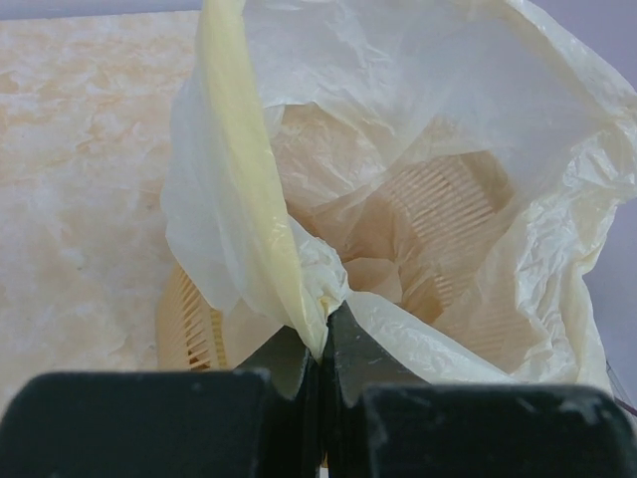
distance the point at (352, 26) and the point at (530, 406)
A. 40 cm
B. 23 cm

B.

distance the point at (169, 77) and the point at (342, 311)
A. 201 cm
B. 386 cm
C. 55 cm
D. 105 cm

C.

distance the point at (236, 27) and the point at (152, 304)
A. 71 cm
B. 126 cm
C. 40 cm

C.

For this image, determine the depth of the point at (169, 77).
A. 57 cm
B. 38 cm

A.

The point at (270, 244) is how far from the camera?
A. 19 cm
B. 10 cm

B.

